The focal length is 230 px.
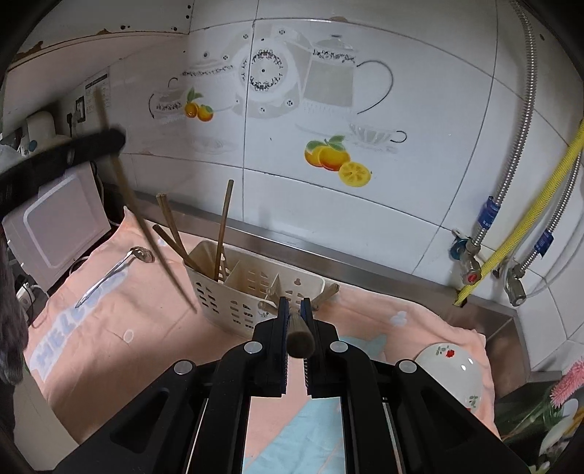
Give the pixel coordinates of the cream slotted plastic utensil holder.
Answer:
(252, 288)

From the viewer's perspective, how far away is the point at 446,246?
308mm

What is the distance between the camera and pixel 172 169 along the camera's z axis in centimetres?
39.8

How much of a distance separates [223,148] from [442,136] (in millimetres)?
335

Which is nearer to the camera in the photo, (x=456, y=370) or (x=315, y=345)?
(x=315, y=345)

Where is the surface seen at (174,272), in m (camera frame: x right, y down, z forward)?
(-0.255, 0.053, 0.444)

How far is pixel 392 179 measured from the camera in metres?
0.282

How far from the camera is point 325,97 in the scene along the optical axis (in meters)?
0.243

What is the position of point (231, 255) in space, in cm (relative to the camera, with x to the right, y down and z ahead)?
(-8.9, 1.0, 33.1)

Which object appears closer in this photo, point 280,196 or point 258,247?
point 280,196

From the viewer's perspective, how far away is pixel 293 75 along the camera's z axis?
9.21 inches

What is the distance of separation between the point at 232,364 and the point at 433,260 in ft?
1.235

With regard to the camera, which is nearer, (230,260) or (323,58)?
(323,58)

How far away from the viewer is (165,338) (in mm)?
332

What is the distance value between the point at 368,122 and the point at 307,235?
21.5cm

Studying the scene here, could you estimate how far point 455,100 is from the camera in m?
0.178

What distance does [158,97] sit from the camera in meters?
0.300

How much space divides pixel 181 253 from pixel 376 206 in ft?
0.933
